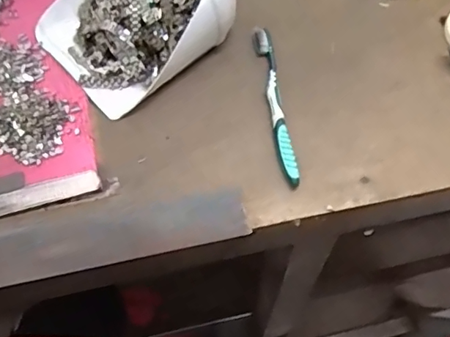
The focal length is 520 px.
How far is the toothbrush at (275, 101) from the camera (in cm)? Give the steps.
Opposite edges: (258, 27), (294, 189)
Physical size across the view ≈ 16.3 cm
Size in pixels = √((294 - 258)² + (189 - 27)²) = 166 px
Depth = focal length · physical size / size in pixels = 520 · 16.3 / 166 = 51.1 cm
